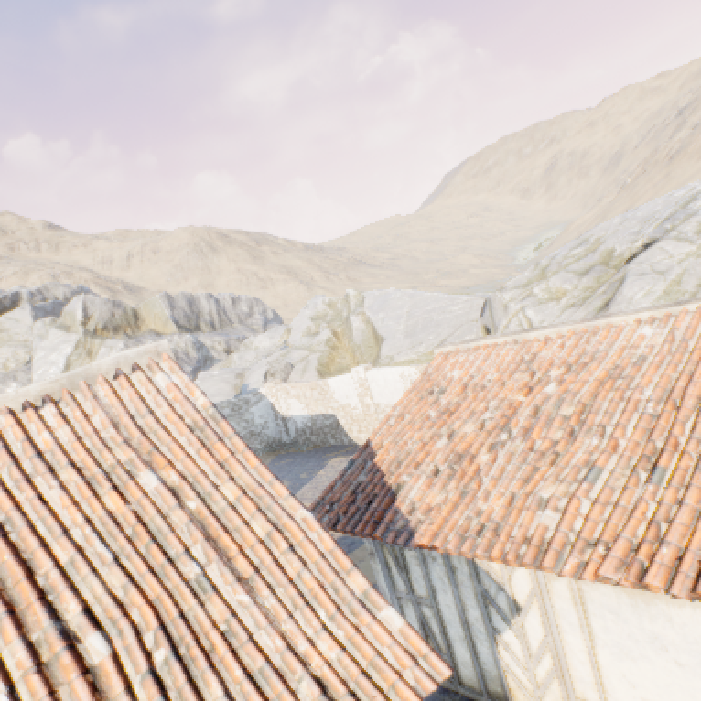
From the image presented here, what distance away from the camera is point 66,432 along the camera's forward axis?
16.8ft

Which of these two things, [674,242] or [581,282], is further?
[581,282]

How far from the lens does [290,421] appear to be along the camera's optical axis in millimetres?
27276

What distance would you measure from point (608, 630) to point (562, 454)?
1900mm

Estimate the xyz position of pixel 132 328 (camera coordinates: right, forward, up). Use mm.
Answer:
(-18511, 48830, 1560)

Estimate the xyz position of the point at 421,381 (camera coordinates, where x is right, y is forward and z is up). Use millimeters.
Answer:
(1186, 10118, -606)

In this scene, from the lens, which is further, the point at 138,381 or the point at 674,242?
the point at 674,242

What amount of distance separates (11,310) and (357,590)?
202 feet

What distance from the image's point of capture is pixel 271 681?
12.7ft

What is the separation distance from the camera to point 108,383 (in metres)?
5.73

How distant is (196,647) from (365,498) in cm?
411

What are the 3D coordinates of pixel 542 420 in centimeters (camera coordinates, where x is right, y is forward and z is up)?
(231, 723, -90)

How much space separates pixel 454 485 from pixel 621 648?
2406 mm

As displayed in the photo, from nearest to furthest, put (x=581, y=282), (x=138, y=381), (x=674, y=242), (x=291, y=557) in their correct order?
(x=291, y=557), (x=138, y=381), (x=674, y=242), (x=581, y=282)

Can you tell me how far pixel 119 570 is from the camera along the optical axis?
166 inches

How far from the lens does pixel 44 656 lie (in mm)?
3647

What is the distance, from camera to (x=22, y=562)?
13.4 ft

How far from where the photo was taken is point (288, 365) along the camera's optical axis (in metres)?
31.3

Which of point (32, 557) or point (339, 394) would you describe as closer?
point (32, 557)

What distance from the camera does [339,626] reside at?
4351 millimetres

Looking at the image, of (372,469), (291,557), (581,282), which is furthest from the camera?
(581,282)

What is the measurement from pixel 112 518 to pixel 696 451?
5.26 meters

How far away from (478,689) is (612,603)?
9.74 ft
